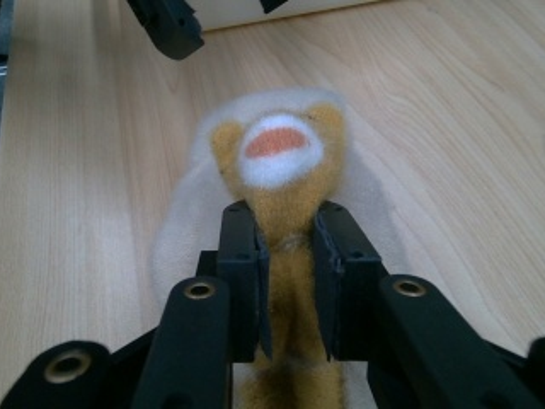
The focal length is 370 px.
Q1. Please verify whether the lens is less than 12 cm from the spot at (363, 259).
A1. Yep.

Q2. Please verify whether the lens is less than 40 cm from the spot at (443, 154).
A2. Yep.

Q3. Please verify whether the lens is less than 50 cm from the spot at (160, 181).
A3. Yep.

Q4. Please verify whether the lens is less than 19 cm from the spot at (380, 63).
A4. Nope.

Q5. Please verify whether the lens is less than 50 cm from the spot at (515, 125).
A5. Yep.

